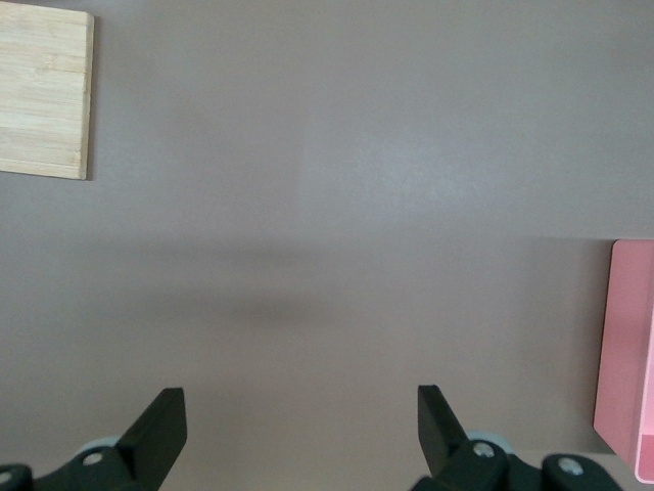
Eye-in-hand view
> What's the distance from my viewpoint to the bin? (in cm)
53.9
